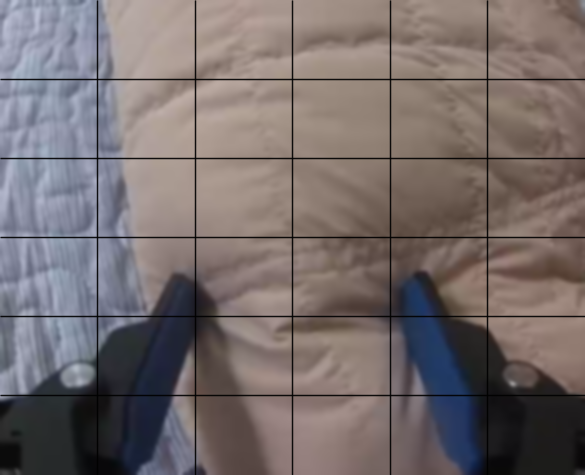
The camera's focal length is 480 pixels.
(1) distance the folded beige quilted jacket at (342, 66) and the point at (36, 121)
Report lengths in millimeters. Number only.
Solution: 133
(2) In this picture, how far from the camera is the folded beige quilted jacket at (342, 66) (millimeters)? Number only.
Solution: 134
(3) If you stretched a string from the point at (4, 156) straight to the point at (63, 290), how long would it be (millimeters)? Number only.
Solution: 64
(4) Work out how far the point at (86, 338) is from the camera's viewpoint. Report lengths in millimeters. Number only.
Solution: 147
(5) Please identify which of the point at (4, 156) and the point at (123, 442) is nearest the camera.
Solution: point at (123, 442)
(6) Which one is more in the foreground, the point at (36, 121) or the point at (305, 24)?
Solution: point at (305, 24)
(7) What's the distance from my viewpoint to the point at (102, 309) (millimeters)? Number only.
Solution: 153
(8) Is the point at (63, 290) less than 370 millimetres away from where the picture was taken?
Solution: Yes
